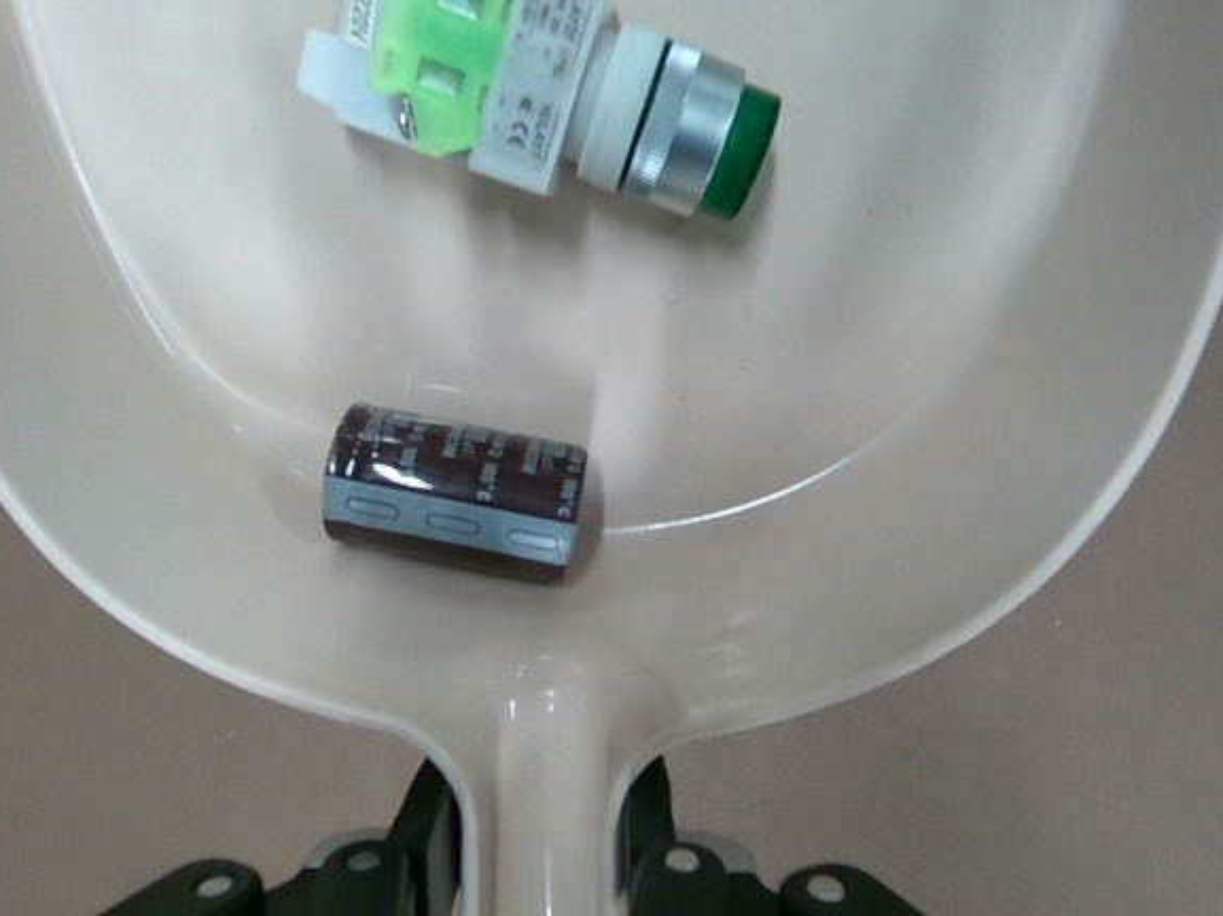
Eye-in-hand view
Question: What's the physical length of the dark ribbed block?
Answer: Approximately 5.4 cm

Question: Can the hand, opened 6 cm, get around the dark ribbed block?
Answer: Yes

Question: Checking: how far is the dark ribbed block @ [458, 490] from the dustpan handle @ [539, 830]?
Answer: Approximately 7.5 cm

